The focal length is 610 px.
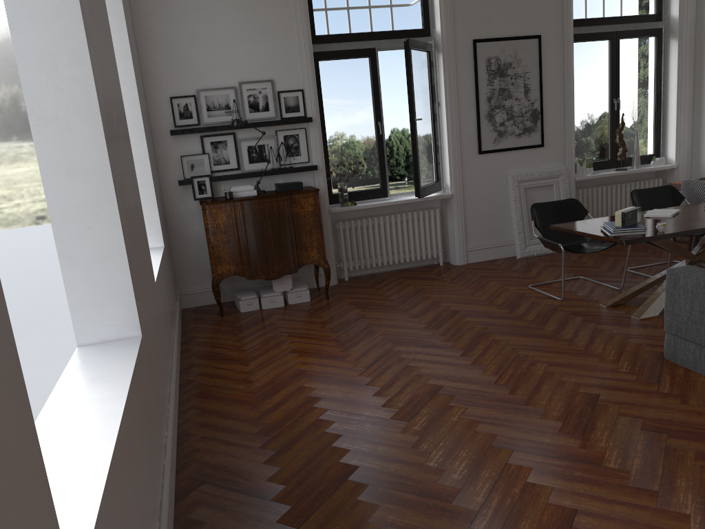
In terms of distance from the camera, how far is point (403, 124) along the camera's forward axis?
10.6 meters

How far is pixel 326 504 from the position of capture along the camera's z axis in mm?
2975

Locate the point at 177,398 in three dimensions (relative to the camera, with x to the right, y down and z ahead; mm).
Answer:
(-1239, 852, 4316)

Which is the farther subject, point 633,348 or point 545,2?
point 545,2

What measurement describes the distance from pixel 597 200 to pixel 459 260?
7.18 ft

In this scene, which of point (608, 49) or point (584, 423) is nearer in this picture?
point (584, 423)

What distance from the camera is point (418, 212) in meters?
7.58

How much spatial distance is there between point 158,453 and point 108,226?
1.10m

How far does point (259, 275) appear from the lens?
6352 mm

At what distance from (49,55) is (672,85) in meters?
7.88

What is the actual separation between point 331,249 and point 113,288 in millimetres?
4395

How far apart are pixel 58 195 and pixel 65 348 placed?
5.08 meters

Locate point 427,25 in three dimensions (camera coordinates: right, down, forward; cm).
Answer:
(89, -299, 723)

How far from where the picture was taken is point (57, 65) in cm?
267

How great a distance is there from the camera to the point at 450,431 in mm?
3560

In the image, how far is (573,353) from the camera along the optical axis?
178 inches

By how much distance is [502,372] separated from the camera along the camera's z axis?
169 inches

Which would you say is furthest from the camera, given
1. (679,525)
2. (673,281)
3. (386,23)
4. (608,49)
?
(608,49)

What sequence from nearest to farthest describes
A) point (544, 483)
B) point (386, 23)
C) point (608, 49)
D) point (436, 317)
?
point (544, 483) < point (436, 317) < point (386, 23) < point (608, 49)

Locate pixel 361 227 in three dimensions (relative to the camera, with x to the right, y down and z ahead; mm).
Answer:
(106, -617, 7505)

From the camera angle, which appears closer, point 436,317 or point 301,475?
point 301,475

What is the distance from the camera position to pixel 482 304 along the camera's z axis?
5.96 meters

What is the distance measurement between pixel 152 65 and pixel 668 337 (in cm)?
542
